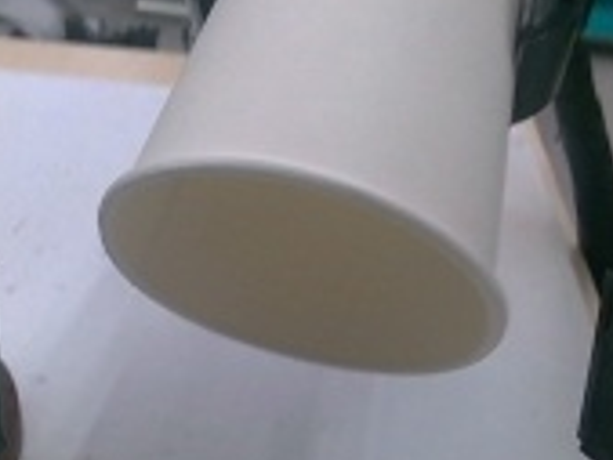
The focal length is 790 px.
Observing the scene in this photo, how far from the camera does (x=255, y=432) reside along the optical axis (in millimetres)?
244

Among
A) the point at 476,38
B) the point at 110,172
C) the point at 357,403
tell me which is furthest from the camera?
the point at 110,172

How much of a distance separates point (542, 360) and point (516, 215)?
0.368 ft

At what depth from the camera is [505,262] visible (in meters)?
0.352

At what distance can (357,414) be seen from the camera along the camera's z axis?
25.7 centimetres

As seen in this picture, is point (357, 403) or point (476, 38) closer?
point (476, 38)

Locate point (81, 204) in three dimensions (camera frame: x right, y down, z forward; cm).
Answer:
(-10.5, -1.2, 35.9)

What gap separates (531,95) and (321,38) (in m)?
0.052

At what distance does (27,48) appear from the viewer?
0.545 meters

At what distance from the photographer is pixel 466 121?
0.121 metres

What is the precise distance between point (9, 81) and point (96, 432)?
1.033 ft

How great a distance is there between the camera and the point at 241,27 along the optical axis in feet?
0.417

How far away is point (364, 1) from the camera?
125 mm

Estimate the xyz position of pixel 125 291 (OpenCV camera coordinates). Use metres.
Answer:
(-0.071, 0.024, 0.303)

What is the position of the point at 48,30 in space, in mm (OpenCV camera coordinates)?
(-640, -492, 1944)

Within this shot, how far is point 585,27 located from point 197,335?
0.176 meters

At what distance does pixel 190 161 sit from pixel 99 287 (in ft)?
0.700

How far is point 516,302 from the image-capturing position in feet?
1.069

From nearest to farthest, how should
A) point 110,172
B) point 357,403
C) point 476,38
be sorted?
point 476,38
point 357,403
point 110,172

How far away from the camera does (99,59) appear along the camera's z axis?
53.4 centimetres

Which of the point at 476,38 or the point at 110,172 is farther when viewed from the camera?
the point at 110,172

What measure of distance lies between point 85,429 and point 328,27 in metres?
0.166
